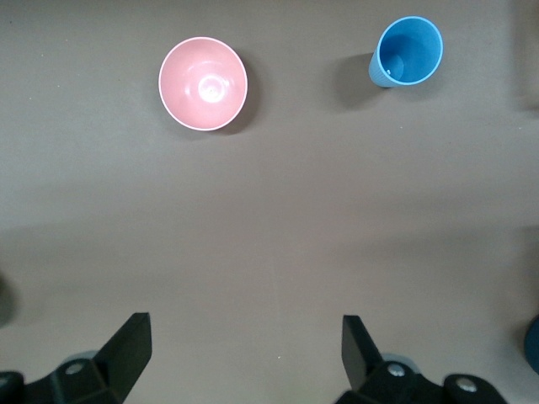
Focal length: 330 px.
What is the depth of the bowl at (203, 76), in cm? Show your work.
Actual size ~ 13.5 cm
Opposite edges: (202, 37), (202, 130)
Apparent size = 130 - 37 = 93 px
Distance = focal length * actual size / apparent size = 330 * 13.5 / 93 = 47.9 cm
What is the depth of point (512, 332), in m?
0.584
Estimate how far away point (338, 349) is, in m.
0.612
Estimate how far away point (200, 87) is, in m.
0.528
